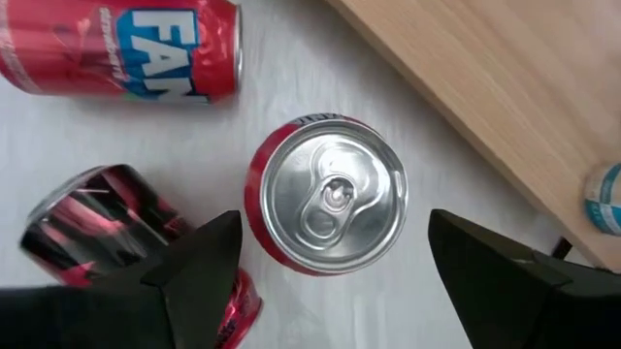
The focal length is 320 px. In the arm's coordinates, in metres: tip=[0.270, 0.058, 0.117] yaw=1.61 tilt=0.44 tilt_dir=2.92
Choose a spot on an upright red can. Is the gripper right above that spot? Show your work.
Upright red can: at (335, 199)
Spot straight below the gripper: (333, 223)
Error right in the picture ≈ 0.000 m
Error up in the picture ≈ 0.010 m
Picture right, in the arm's axes = (cos(yaw), sin(yaw)) = (cos(1.61), sin(1.61)) = (-0.039, 0.999)
Picture up, in the arm's axes = (-sin(yaw), cos(yaw)) = (-0.999, -0.039)
Move = error right × picture right + error up × picture up = 0.000 × (-0.039, 0.999) + 0.010 × (-0.999, -0.039) = (-0.010, 0.000) m
Goal = tip + move = (0.270, 0.058) + (-0.010, 0.000) = (0.260, 0.058) m
Distance to move = √((-0.010)² + 0.000²) = 0.010 m
Lined up (within 0.02 m)? 0.010 < 0.02, so yes
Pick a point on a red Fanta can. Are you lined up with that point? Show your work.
Red Fanta can: at (126, 48)
Spot straight below the gripper: (333, 223)
Error right in the picture ≈ -0.099 m
Error up in the picture ≈ 0.086 m
Picture right, in the arm's axes = (cos(yaw), sin(yaw)) = (cos(1.61), sin(1.61)) = (-0.039, 0.999)
Picture up, in the arm's axes = (-sin(yaw), cos(yaw)) = (-0.999, -0.039)
Move = error right × picture right + error up × picture up = -0.099 × (-0.039, 0.999) + 0.086 × (-0.999, -0.039) = (-0.082, -0.102) m
Goal = tip + move = (0.270, 0.058) + (-0.082, -0.102) = (0.188, -0.044) m
Distance to move = √((-0.082)² + (-0.102)²) = 0.131 m
Lined up (within 0.02 m)? 0.131 ≥ 0.02, so no
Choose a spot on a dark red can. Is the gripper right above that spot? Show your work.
Dark red can: at (97, 218)
Spot straight below the gripper: (333, 223)
Error right in the picture ≈ -0.111 m
Error up in the picture ≈ -0.001 m
Picture right, in the arm's axes = (cos(yaw), sin(yaw)) = (cos(1.61), sin(1.61)) = (-0.039, 0.999)
Picture up, in the arm's axes = (-sin(yaw), cos(yaw)) = (-0.999, -0.039)
Move = error right × picture right + error up × picture up = -0.111 × (-0.039, 0.999) + (-0.001) × (-0.999, -0.039) = (0.005, -0.111) m
Goal = tip + move = (0.270, 0.058) + (0.005, -0.111) = (0.275, -0.053) m
Distance to move = √(0.005² + (-0.111)²) = 0.111 m
Lined up (within 0.02 m)? 0.111 ≥ 0.02, so no
